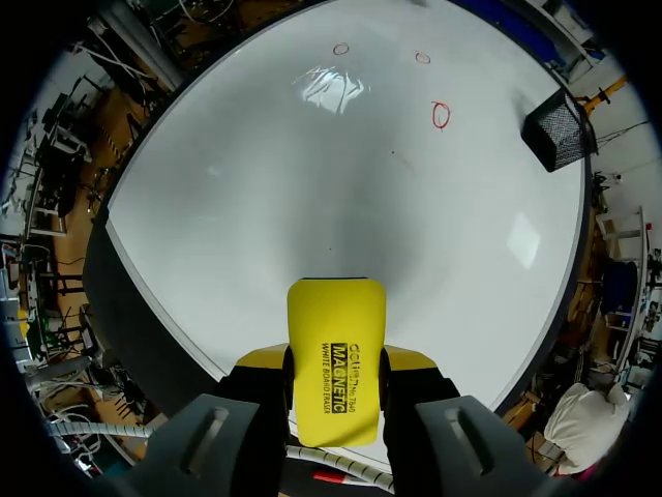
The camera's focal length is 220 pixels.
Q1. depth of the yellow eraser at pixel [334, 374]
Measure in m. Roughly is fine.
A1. ~0.09 metres

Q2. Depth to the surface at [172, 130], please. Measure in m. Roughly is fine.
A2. ~0.18 metres

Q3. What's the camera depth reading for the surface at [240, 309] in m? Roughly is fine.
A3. ~0.17 metres

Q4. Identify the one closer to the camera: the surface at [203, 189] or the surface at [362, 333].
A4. The surface at [362, 333]

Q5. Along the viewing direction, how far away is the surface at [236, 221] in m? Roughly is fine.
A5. ~0.18 metres

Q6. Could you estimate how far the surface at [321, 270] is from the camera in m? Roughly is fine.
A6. ~0.17 metres

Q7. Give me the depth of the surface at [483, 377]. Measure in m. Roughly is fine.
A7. ~0.17 metres

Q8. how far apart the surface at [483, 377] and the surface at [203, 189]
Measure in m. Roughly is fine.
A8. ~0.35 metres

